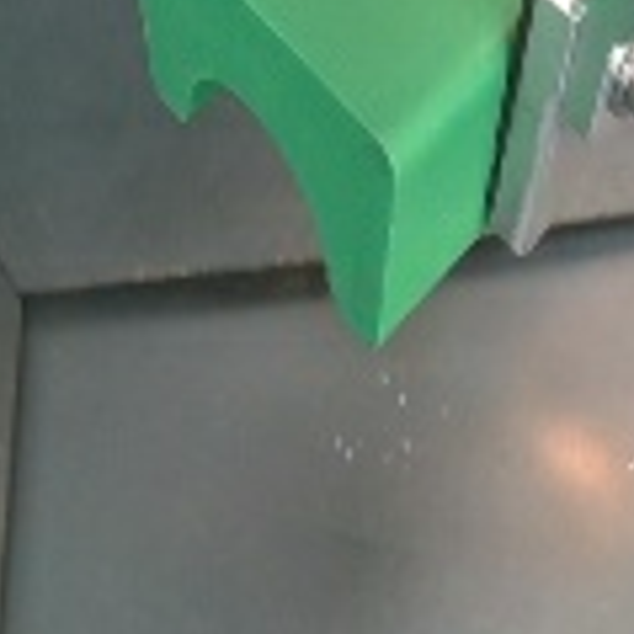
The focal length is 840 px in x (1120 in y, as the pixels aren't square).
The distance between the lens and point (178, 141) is 29.2 centimeters.
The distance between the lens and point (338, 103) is 11.5 centimeters.
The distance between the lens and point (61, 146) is 28.9 centimeters.
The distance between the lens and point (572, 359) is 30.1 centimeters.
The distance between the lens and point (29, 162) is 28.9 centimeters.
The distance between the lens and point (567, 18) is 10.7 centimeters.
